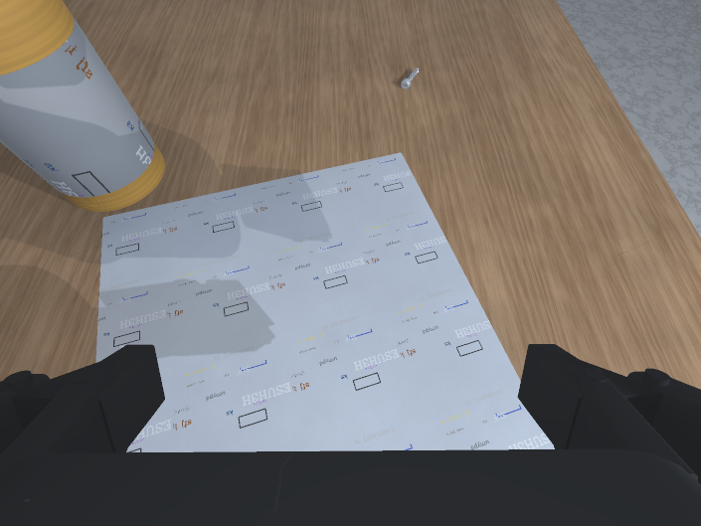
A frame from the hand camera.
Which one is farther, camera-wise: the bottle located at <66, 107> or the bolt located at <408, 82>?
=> The bolt.
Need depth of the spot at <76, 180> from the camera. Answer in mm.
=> 190 mm.
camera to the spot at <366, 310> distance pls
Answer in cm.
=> 18.6 cm.
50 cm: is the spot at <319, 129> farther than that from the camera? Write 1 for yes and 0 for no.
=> 0
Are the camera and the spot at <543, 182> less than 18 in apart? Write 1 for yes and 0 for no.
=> 1
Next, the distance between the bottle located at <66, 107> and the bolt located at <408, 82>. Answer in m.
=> 0.233 m.
